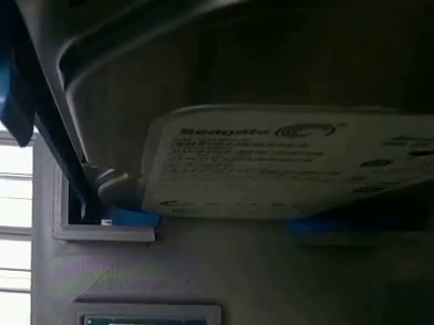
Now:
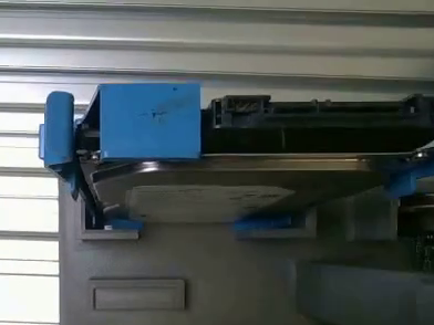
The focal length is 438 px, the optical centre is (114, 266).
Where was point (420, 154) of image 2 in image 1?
out of view
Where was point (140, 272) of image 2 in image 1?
[151, 291]
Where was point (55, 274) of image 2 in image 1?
[26, 290]
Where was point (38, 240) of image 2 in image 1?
[1, 238]
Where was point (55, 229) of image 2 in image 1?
[28, 223]
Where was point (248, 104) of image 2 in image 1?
moved
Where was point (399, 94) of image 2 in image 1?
out of view
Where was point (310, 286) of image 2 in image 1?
[419, 323]
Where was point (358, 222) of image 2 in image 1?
out of view
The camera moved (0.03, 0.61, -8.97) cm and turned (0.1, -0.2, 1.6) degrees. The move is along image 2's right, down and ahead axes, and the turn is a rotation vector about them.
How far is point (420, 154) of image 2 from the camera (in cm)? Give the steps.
In image 1: out of view, so can't triangulate
Estimated depth: about 11.8 cm
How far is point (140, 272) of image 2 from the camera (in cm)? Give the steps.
In image 1: (151, 291)
Lens distortion: small
Without the rotation = (151, 291) rotated by (-0.1, 0.2, -1.6) degrees = (153, 291)
Shift in y = 291 - 272 = 19 px
Pixels from centre = 291 - 266 = 25 px
Depth = (focal length * move down - pixels from centre * move ahead) / shift = (438 * 0.61 - 25 * (-8.97)) / 19 = (267.18 - (-224.25)) / 19 = 491.43 / 19 = 25.9 cm
